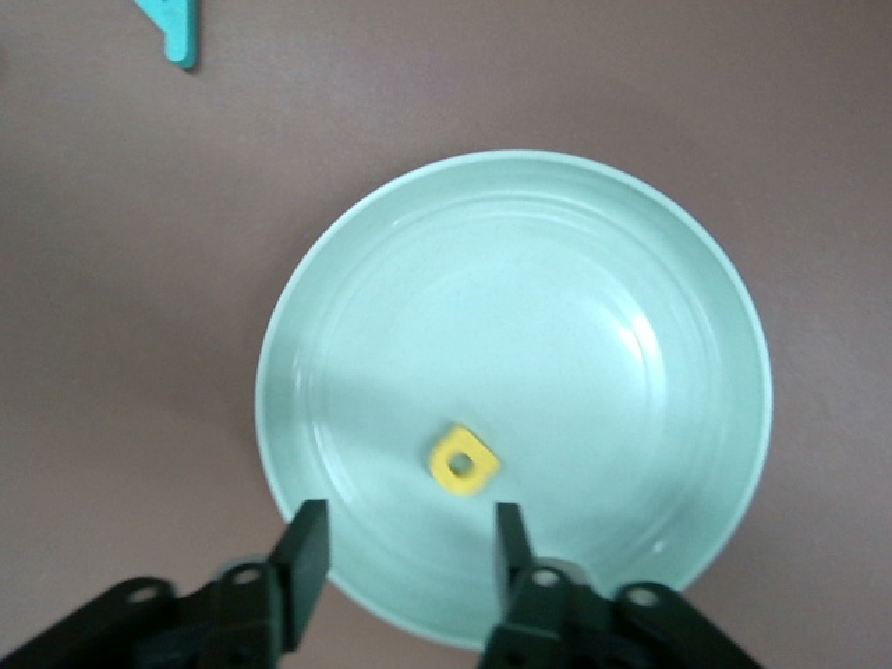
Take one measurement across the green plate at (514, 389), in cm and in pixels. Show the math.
True span: about 19.6 cm
Edges: (263, 462), (756, 319)
Span in the image = sqrt((756 - 263)^2 + (462 - 319)^2) = 513 px
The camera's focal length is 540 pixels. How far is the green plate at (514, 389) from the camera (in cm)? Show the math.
Depth = focal length * true span / span in the image = 540 * 19.6 / 513 = 20.6 cm
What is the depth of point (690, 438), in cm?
22.1
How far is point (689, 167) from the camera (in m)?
0.219
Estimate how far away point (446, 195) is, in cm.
20.8
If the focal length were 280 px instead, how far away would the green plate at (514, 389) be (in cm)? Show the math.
Depth = focal length * true span / span in the image = 280 * 19.6 / 513 = 10.7 cm
